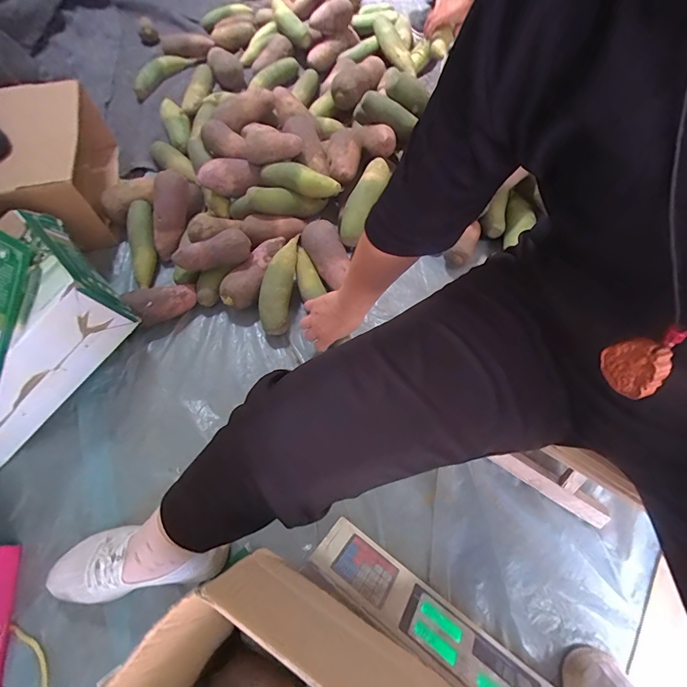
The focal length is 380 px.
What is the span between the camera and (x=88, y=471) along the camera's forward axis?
615mm

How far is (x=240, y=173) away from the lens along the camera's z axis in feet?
2.742

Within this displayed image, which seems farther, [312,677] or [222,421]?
[222,421]

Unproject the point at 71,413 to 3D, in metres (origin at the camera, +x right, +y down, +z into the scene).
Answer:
(-0.487, 0.125, 0.680)

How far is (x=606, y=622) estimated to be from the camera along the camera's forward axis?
1.688ft

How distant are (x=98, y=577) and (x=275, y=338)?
0.442 metres

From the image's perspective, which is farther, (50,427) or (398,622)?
(50,427)

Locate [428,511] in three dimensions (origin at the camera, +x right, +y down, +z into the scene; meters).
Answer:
(0.131, 0.260, 0.585)

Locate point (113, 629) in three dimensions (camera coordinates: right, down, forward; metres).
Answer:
(-0.318, 0.396, 0.525)

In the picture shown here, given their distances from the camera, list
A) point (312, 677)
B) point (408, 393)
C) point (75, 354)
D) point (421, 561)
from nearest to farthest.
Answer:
point (312, 677)
point (408, 393)
point (421, 561)
point (75, 354)

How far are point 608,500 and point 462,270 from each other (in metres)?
0.479

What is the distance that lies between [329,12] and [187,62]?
1.542ft

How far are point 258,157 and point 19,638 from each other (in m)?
0.882

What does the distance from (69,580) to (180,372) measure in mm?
337

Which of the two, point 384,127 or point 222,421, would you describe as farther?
point 384,127

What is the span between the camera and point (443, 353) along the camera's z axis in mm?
313

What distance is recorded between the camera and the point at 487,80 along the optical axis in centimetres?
21.8

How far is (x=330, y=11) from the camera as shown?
110.9cm

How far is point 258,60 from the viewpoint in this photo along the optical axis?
116.1cm

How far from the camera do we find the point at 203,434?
0.653 meters

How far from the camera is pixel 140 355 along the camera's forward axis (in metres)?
0.723

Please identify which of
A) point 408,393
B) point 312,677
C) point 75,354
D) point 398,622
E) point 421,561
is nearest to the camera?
point 312,677

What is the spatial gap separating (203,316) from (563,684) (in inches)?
31.02
